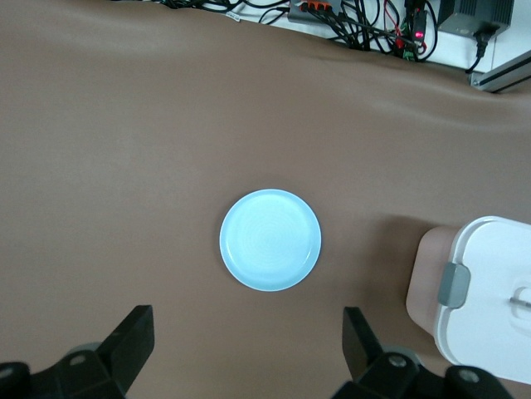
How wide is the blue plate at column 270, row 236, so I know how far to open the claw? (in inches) Around 7.3in.
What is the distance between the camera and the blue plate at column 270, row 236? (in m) Around 0.599m.
